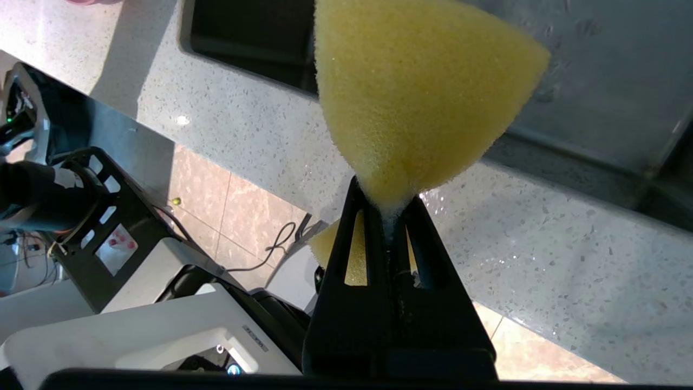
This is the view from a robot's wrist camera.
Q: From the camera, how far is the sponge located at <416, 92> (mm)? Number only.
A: 89
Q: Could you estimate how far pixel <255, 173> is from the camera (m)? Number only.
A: 0.342
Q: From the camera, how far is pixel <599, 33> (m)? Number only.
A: 0.369
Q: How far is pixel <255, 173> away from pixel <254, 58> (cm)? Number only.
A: 17.9
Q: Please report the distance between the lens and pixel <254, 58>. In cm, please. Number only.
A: 43.7
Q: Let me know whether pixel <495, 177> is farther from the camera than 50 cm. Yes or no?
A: No.
